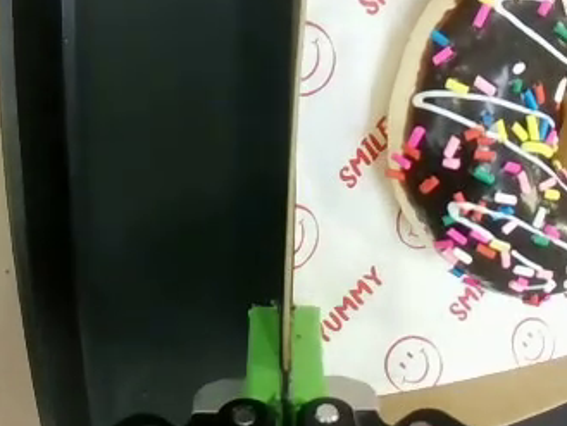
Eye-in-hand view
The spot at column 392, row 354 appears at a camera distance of 6.6 in.
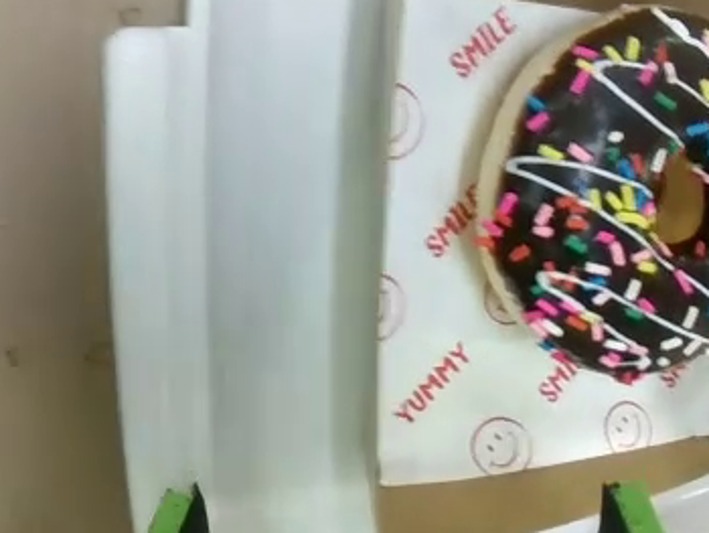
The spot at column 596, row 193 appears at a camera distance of 5.6 in.
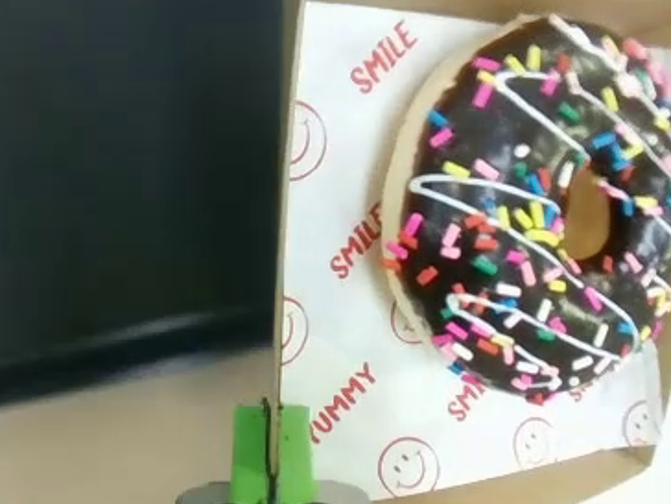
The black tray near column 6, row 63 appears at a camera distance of 8.6 in.
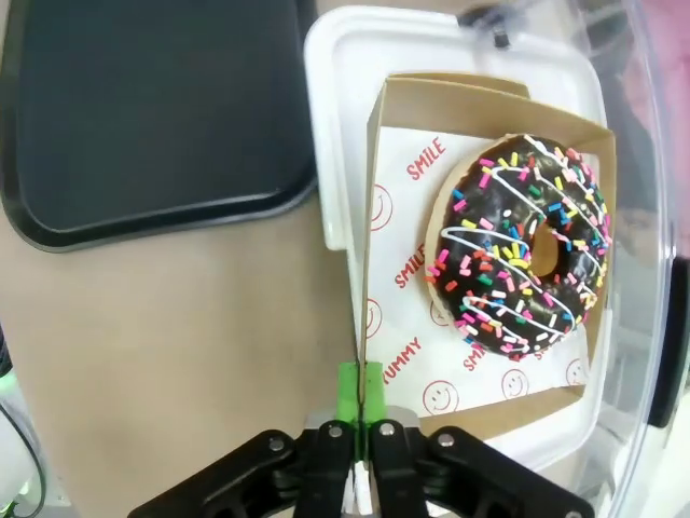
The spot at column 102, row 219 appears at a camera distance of 9.8 in.
